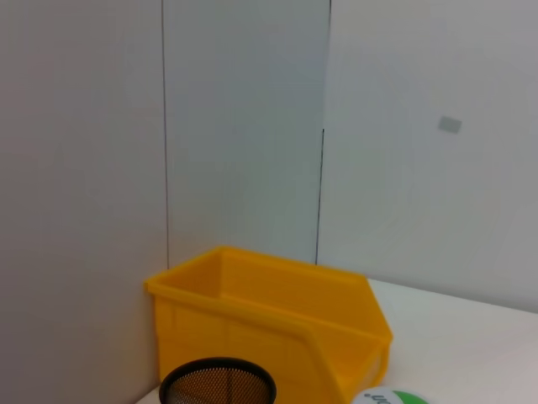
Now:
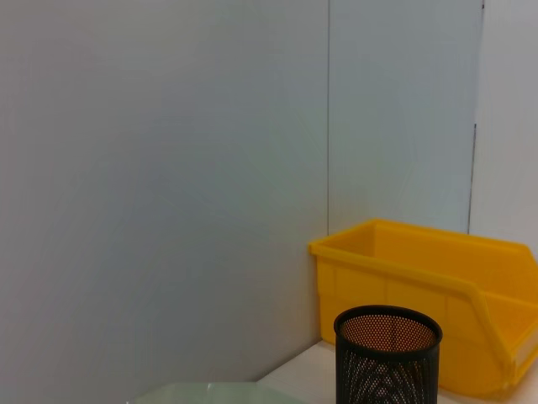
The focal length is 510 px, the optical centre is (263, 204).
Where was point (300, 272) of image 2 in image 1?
[135, 314]
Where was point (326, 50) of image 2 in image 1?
[162, 69]
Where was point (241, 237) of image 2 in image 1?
[57, 285]
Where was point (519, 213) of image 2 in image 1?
[362, 231]
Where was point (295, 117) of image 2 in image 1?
[126, 143]
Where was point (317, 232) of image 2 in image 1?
[155, 268]
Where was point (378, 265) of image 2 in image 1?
[218, 306]
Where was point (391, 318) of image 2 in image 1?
[227, 371]
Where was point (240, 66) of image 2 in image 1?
[51, 86]
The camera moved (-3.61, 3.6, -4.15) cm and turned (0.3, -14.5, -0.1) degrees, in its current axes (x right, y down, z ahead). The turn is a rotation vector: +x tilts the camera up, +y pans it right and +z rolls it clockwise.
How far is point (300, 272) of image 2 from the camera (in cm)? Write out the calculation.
Same point in image 1: (135, 314)
Lens distortion: small
Without the rotation = (135, 314) rotated by (-0.3, 14.5, 0.1) degrees = (266, 313)
Disparity in y = 313 - 272 = 41 px
Pixels from centre = 313 - 204 = 109 px
Depth = (focal length × move down - pixels from centre × move ahead) / disparity = (510 × 3.6 - 109 × (-4.15)) / 41 = (1836 - (-452.35)) / 41 = 2288.35 / 41 = 55.8 cm
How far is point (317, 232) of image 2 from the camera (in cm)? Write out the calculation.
Same point in image 1: (155, 268)
Lens distortion: small
Without the rotation = (155, 268) rotated by (-0.3, 14.5, 0.1) degrees = (286, 269)
Disparity in y = 269 - 232 = 37 px
Pixels from centre = 269 - 204 = 65 px
Depth = (focal length × move down - pixels from centre × move ahead) / disparity = (510 × 3.6 - 65 × (-4.15)) / 37 = (1836 - (-269.75)) / 37 = 2105.75 / 37 = 56.9 cm
